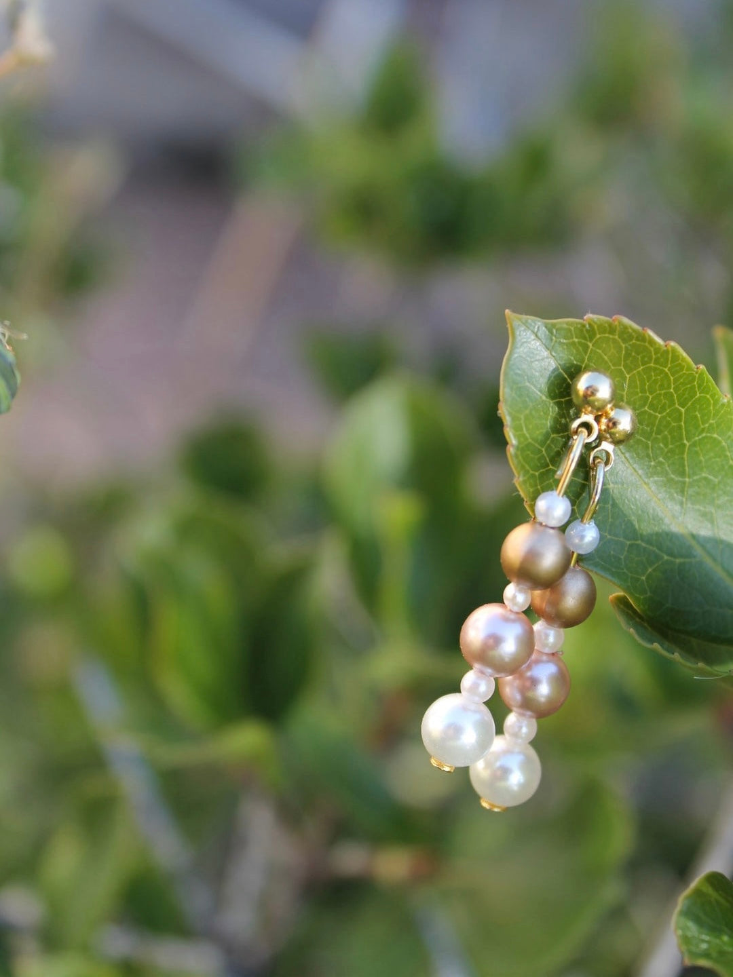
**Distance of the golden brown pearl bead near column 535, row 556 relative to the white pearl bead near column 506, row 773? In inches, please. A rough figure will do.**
Approx. 1 in.

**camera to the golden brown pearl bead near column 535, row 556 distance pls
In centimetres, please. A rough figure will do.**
Approx. 14 cm.

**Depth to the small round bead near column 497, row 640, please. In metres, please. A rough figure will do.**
Approx. 0.14 m.

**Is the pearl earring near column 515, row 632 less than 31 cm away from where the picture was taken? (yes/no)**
Yes.

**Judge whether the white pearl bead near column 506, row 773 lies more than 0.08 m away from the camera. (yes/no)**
Yes.

